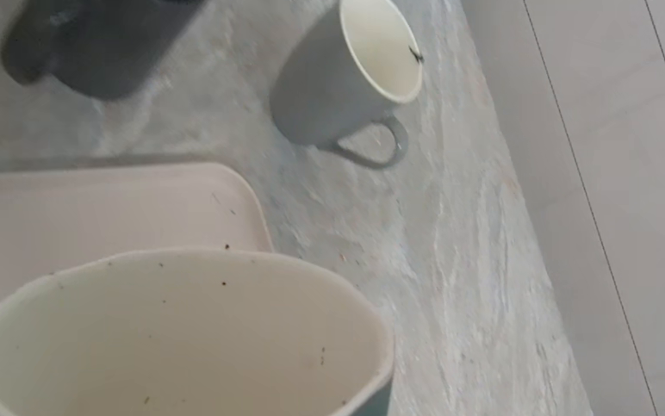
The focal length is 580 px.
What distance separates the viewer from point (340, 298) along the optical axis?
0.139m

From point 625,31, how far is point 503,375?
40.4 centimetres

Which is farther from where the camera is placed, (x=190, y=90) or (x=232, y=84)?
(x=232, y=84)

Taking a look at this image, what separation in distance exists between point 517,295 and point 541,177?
20.0 cm

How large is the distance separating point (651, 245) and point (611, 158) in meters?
0.111

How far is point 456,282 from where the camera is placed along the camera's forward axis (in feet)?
1.888

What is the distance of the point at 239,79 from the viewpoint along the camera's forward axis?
0.471 m

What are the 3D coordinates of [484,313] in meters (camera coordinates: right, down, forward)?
(0.157, 0.107, 0.589)

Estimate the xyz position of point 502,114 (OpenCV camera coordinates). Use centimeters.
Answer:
(22.9, -10.9, 81.6)

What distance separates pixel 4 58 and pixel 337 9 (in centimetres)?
20.6

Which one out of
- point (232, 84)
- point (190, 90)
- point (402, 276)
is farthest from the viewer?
point (402, 276)

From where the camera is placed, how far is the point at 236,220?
0.416 meters

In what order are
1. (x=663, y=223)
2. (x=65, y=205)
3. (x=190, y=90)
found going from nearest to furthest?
(x=65, y=205), (x=190, y=90), (x=663, y=223)

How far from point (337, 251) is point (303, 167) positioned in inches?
2.77

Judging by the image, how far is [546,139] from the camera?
776mm

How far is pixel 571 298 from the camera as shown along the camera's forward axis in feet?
2.508

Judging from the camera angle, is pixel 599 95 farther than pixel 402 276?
Yes

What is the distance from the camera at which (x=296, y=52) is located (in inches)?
17.77

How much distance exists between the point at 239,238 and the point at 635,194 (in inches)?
20.66

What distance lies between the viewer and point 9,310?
0.114 m

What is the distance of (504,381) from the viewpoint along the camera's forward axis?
0.577 meters

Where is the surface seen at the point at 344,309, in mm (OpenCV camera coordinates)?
(3, 24, 138)
